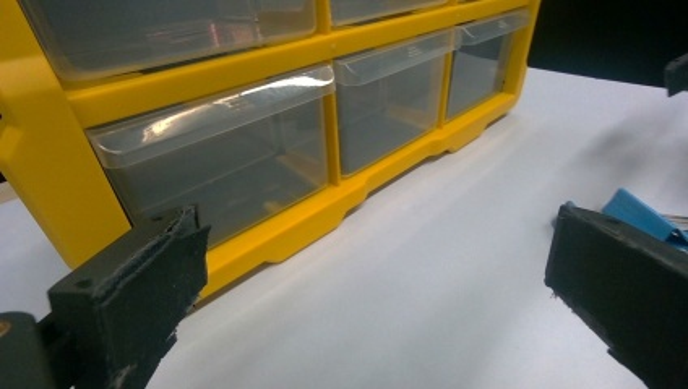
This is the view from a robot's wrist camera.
Q: In this picture, how far from the camera is the point at 185,344? (Unit: centimetres)
A: Roughly 17.6 centimetres.
Q: The point at 505,26: less than 60 centimetres from camera?
A: Yes.
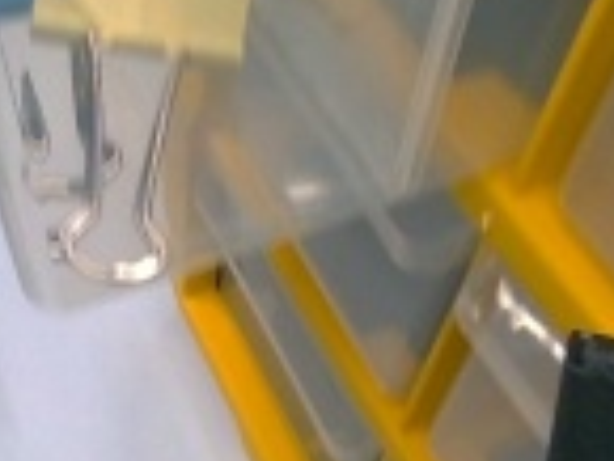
Q: In this picture, how far from the camera is the point at 23,370? (Unit: centimetres)
A: Roughly 37.6 centimetres.
Q: The point at 23,386: less than 15 centimetres from camera?
A: No.
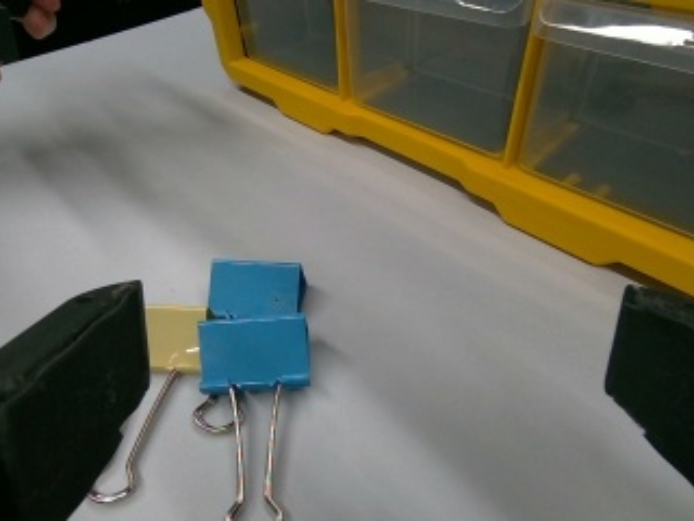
Q: In this picture, how far from the camera is the point at 454,450? (Unit: centimetres)
A: Roughly 16.5 centimetres.
Q: The point at 682,352: less than 10 centimetres from camera?
A: Yes.
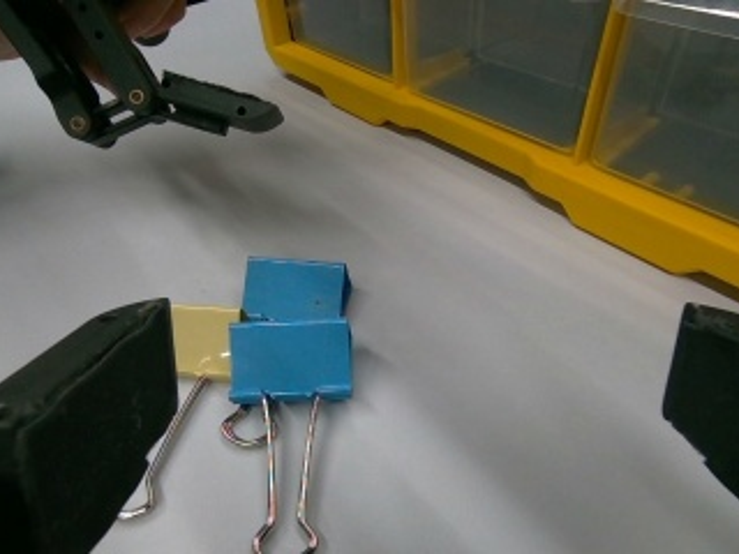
Q: In this picture, how far from the camera is the point at 153,165? (Unit: centimetres)
A: Roughly 30.8 centimetres.
Q: The point at 31,395: less than 2.4 centimetres from camera?
A: No.
